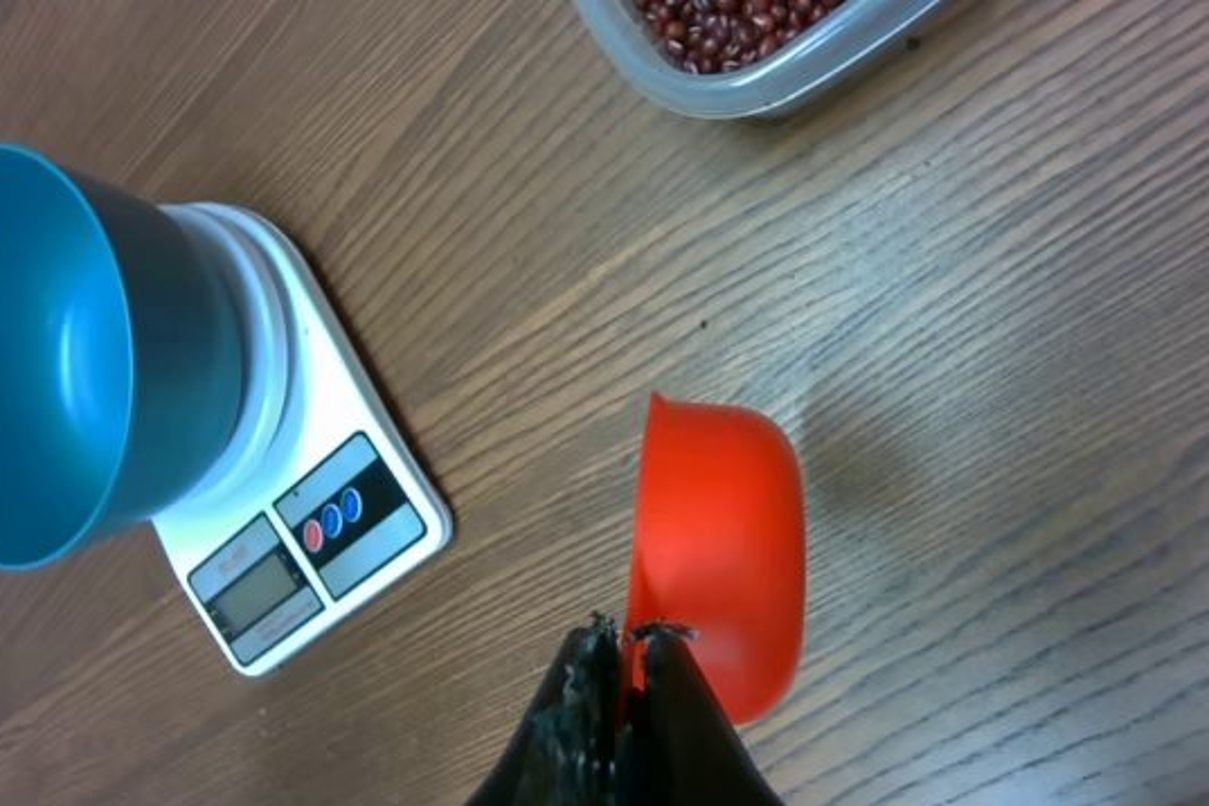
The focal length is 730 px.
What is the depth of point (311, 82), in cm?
35.8
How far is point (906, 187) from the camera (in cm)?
25.8
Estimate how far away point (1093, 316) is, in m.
0.238
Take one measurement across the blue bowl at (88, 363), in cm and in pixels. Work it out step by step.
Actual span ≈ 13.5 cm
Opposite edges: (86, 178), (86, 543)
Apparent span = 543 - 178 = 365 px
